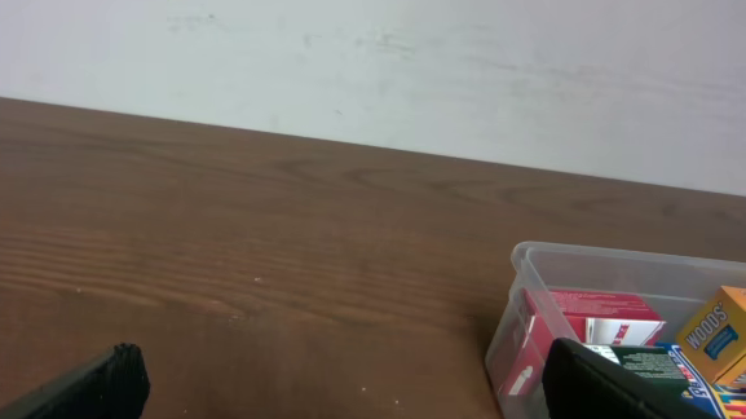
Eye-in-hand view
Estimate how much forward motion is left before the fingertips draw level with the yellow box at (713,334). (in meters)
0.149 meters
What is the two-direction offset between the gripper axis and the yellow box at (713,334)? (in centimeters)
25.8 centimeters right / 12.6 centimeters down
